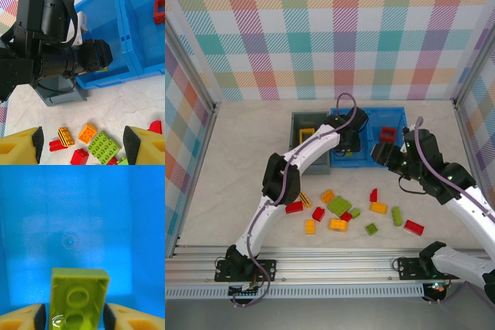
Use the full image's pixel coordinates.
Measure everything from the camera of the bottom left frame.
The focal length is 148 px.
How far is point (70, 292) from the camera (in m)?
0.084
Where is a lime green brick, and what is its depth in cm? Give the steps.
Position in the image: (77, 304)
Edge pixels: (49, 305), (102, 308)
Size in the image = sqrt((102 - 49)^2 + (308 - 305)^2) = 53 px
Real size: about 3.2 cm
Depth = focal length * real size / size in the image = 148 * 3.2 / 53 = 8.9 cm
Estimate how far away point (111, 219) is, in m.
0.148
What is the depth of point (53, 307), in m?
0.090
